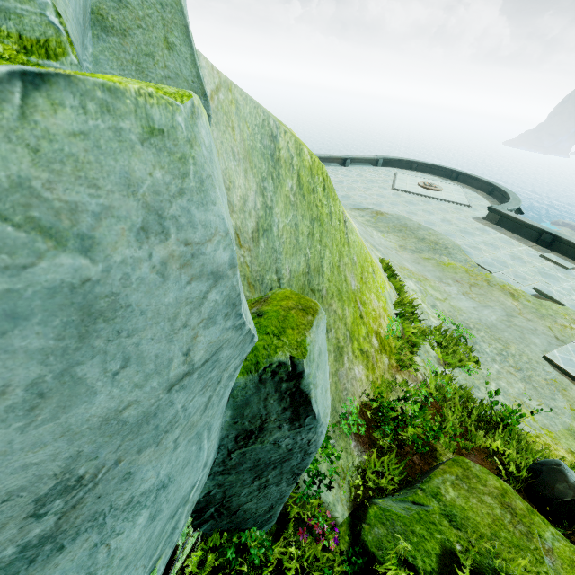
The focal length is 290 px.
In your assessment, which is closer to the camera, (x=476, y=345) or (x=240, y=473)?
(x=240, y=473)

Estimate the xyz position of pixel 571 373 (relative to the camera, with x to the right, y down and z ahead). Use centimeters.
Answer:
(741, 224, 750)

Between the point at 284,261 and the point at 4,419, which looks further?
the point at 284,261

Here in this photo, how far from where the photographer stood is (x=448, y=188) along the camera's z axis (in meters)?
23.8

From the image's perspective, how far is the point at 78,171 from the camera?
2.31 feet

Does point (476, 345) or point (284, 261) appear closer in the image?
point (284, 261)

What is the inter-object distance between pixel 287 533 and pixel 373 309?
3716 millimetres

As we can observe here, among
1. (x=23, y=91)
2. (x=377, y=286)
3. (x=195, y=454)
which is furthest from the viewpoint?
(x=377, y=286)

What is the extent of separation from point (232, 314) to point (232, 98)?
2.88m

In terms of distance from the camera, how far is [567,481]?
389 centimetres

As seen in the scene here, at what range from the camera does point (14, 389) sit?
757 millimetres

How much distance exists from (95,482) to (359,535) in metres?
4.00

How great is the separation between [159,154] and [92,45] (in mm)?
1303

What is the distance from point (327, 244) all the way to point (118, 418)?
3795 mm

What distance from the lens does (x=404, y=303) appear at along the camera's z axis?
6414 mm

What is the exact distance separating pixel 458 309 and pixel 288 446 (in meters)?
8.67

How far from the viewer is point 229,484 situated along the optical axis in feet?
9.07

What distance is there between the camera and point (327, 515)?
3762 millimetres

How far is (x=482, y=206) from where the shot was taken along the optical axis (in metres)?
21.2

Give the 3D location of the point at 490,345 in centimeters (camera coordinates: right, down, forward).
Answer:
(572, 163, 809)

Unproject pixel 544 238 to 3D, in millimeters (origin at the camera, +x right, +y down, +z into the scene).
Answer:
(14387, -2746, 16125)

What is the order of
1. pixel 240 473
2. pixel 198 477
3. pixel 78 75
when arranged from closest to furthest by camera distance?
pixel 78 75
pixel 198 477
pixel 240 473

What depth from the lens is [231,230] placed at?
4.00 feet
